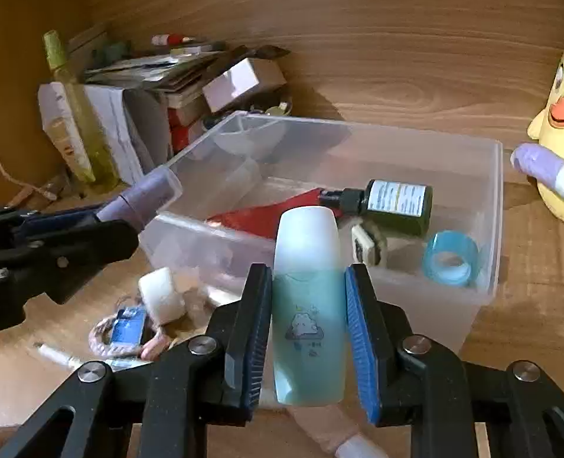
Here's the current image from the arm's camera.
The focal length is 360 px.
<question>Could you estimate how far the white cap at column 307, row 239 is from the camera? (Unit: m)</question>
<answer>0.128 metres</answer>
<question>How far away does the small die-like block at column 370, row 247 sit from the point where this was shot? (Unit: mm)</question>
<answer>243 millimetres</answer>
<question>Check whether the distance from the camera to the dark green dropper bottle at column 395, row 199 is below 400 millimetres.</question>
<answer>yes</answer>
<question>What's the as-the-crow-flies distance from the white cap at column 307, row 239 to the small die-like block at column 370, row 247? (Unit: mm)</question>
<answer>126 millimetres</answer>
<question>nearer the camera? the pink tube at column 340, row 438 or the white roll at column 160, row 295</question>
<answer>the pink tube</answer>
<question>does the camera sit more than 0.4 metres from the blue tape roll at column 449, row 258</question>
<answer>no</answer>
